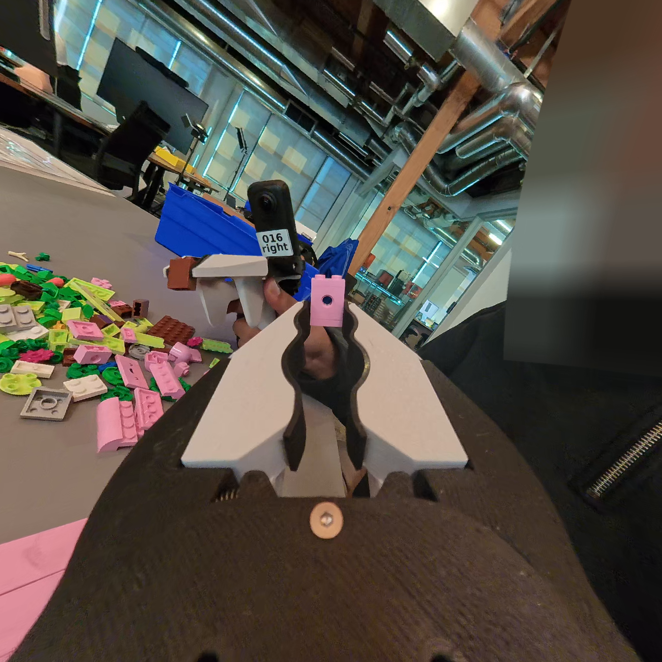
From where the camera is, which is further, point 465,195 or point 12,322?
point 465,195

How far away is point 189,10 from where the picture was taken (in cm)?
407.6

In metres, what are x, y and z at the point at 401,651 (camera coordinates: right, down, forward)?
(0.009, 0.043, 0.037)

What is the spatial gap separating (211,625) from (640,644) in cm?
23.5

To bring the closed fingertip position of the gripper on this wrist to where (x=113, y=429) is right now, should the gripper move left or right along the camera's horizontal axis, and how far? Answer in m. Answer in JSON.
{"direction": "left", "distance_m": 0.118}

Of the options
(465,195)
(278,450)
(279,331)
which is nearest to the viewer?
(278,450)

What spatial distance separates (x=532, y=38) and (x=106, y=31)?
6.638 meters

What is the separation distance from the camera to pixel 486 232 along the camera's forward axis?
4213mm

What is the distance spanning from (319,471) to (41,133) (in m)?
3.207

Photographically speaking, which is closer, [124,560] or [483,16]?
[124,560]

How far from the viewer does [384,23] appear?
2.938 m

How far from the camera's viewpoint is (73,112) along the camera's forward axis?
6.212 ft

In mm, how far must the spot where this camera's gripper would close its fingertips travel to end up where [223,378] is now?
80

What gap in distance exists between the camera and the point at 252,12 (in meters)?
3.489

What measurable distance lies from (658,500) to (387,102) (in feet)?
16.442

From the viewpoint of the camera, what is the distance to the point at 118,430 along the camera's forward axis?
152mm

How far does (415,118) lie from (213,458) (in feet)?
15.051

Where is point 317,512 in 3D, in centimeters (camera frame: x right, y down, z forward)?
(-0.2, 3.4, 5.2)

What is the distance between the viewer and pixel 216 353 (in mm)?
296

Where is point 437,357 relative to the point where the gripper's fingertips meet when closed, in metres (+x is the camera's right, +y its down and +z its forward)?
(0.145, 0.050, 0.228)

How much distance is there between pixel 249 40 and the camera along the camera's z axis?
13.024ft

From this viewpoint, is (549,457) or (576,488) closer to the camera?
(576,488)

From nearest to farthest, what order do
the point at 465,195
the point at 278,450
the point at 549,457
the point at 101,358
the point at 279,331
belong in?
1. the point at 278,450
2. the point at 279,331
3. the point at 101,358
4. the point at 549,457
5. the point at 465,195

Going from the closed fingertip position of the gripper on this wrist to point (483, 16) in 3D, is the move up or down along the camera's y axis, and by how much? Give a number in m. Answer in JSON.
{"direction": "up", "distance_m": 2.644}

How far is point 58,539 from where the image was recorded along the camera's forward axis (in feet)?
0.336

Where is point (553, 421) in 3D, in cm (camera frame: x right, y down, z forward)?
(18.0, 7.3, 22.5)

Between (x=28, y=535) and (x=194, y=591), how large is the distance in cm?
10.9
